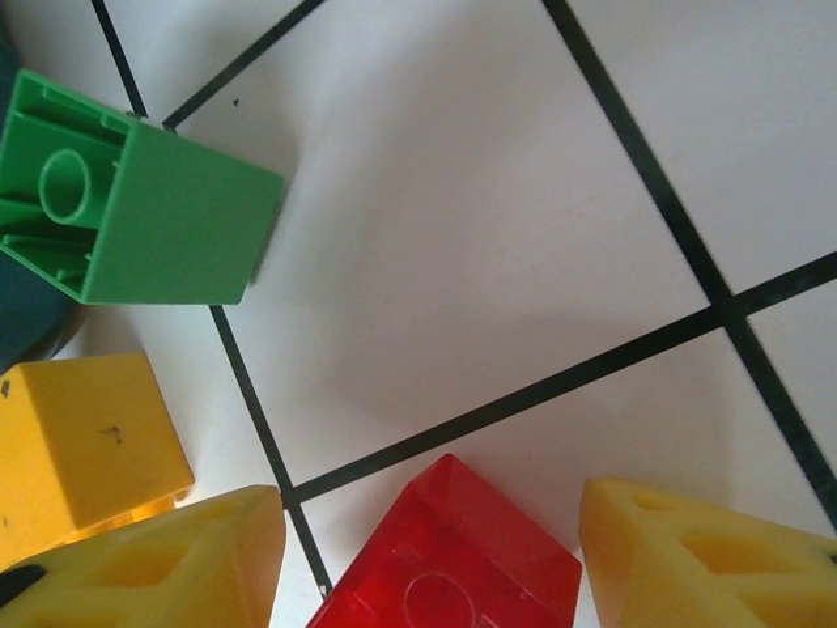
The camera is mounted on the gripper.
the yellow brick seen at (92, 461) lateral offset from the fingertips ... 2.9 inches left
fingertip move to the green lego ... 2.0 inches left, 2.0 inches up and 0.6 inches forward
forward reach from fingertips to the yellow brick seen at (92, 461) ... 0.8 inches
